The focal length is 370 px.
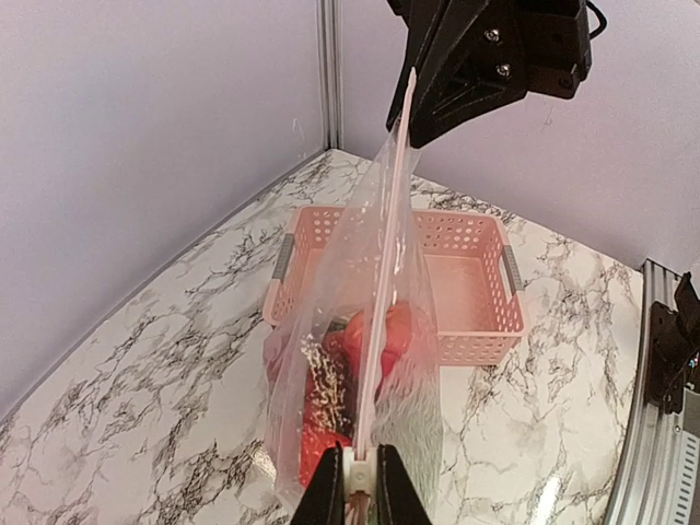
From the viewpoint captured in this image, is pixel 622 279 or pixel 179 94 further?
pixel 622 279

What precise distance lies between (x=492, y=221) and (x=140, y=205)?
1.726 feet

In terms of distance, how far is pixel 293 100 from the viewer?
0.679 m

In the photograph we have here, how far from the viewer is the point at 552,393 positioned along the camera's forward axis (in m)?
0.400

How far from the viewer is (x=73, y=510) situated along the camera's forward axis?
0.283m

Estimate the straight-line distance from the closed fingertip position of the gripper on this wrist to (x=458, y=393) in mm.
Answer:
350

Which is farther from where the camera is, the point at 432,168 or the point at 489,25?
the point at 432,168

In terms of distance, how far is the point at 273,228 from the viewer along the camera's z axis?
2.021ft

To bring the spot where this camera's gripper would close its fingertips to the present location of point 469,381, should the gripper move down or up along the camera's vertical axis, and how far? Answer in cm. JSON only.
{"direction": "down", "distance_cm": 8.1}

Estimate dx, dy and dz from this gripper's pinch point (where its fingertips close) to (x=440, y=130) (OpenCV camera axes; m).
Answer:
(0.037, -0.116, 0.063)

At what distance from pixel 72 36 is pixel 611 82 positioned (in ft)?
2.462

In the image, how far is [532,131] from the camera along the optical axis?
564mm

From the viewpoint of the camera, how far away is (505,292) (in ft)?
1.467

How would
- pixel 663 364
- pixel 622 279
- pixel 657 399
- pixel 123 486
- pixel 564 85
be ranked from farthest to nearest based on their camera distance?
pixel 622 279
pixel 663 364
pixel 657 399
pixel 123 486
pixel 564 85

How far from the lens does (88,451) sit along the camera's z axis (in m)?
0.338

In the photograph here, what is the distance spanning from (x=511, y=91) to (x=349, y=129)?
2.229 ft

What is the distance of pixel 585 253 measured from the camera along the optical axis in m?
0.573

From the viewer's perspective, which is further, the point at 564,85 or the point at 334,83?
the point at 334,83

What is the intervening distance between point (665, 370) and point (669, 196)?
0.296 m

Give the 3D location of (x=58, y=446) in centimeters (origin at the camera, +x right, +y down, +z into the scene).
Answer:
(-39.0, 23.1, 33.4)

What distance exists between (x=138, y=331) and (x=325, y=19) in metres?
0.660

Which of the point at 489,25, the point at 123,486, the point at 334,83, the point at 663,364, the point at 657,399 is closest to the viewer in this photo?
the point at 489,25

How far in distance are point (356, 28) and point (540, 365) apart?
676mm

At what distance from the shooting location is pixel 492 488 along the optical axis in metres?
0.327

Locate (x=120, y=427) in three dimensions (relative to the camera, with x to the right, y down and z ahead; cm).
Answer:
(-29.3, 19.5, 36.6)

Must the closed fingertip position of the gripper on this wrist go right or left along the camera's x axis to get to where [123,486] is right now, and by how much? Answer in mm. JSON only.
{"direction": "left", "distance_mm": 270}

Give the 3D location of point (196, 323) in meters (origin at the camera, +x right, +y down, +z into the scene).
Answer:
(-0.224, 0.074, 0.479)
